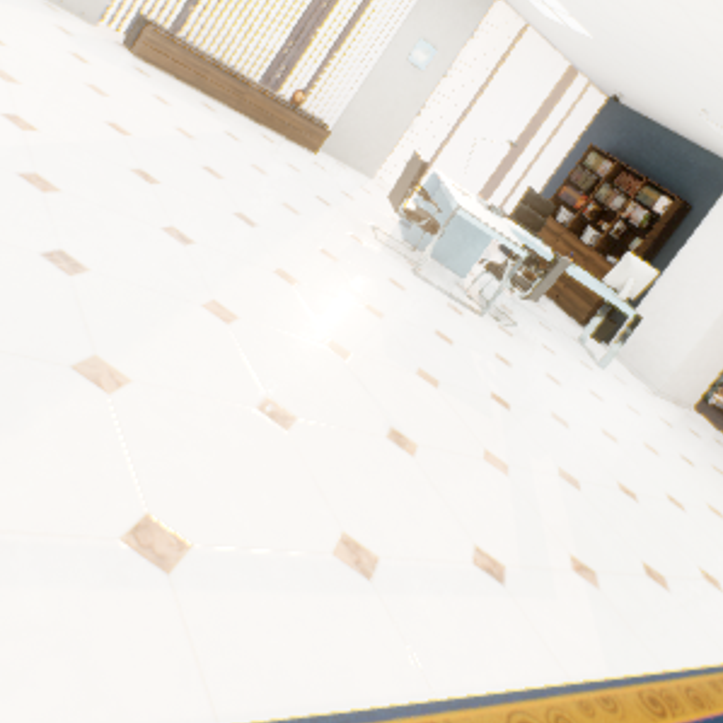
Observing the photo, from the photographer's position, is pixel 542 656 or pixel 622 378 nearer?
pixel 542 656

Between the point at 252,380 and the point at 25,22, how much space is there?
180 inches

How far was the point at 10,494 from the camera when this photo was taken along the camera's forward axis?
7.02ft

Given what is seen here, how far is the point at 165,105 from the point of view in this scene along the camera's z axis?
6.74 m

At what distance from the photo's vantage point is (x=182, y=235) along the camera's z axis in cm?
434

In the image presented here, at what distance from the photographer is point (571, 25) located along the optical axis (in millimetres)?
8237

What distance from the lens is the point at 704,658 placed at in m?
3.77

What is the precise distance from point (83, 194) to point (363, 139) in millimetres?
6522

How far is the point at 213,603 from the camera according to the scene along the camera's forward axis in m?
2.24

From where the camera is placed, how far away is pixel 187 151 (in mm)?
5888

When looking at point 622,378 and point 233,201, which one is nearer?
point 233,201

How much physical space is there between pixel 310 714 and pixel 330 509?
0.90m

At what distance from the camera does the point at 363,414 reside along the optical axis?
12.4 feet

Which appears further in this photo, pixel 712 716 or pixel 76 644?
pixel 712 716

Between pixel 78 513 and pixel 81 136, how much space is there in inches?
126

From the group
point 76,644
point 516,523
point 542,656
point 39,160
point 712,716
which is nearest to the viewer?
point 76,644

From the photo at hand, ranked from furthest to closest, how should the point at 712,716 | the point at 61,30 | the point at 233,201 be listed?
1. the point at 61,30
2. the point at 233,201
3. the point at 712,716

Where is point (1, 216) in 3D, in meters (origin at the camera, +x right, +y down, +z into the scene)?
(-1.45, -0.62, 3.31)

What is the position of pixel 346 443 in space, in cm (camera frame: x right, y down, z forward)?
(-4, 32, 344)

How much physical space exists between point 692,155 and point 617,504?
7090 millimetres

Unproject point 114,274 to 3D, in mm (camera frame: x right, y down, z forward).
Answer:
(-1042, -407, 3476)

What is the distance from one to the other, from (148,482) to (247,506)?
1.12ft

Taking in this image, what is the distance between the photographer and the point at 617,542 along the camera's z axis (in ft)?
14.3
